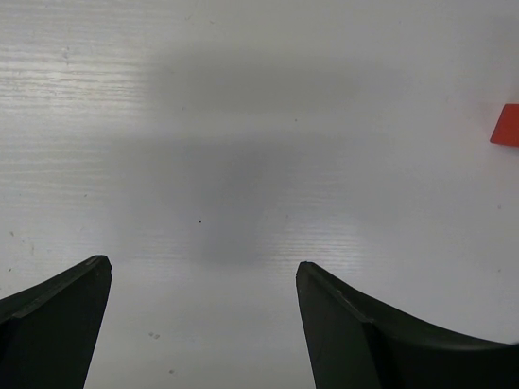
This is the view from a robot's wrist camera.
### From the wrist camera view, how far is the red-orange block from the fingertips (inches)? Answer in a sentence.
I'd put it at 10.6 in.

